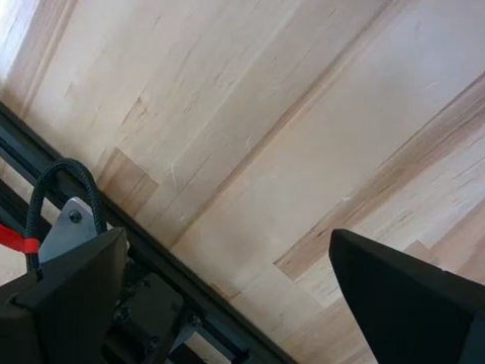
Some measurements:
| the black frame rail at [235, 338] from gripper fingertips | 0.13 m |
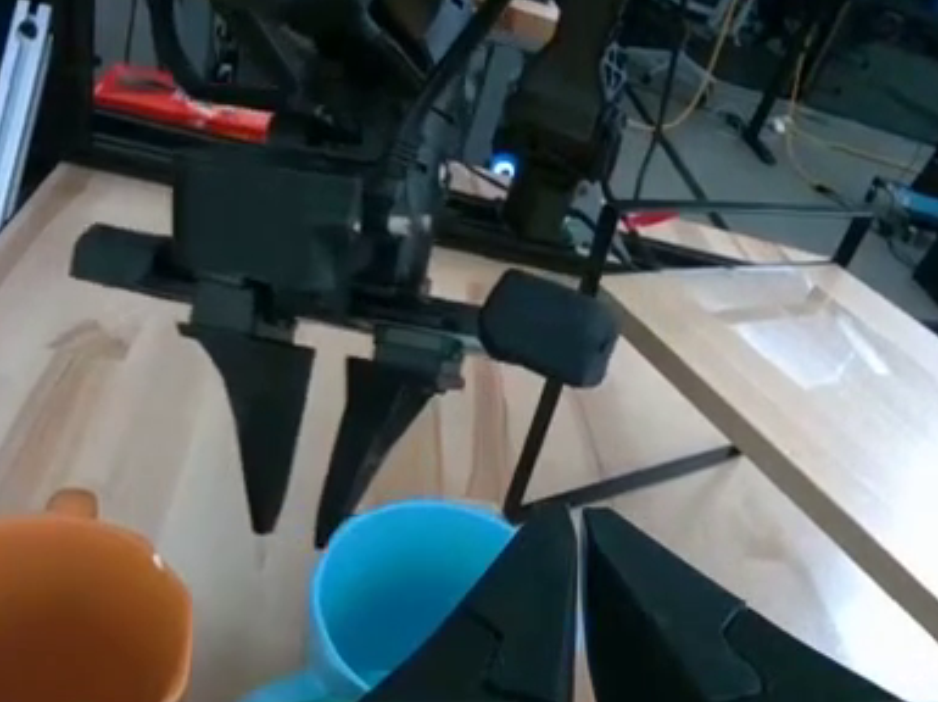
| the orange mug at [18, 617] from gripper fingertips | 0.21 m |
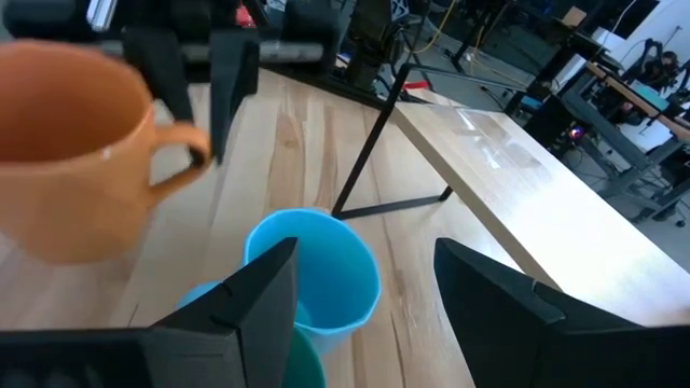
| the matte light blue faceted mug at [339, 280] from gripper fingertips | 0.15 m |
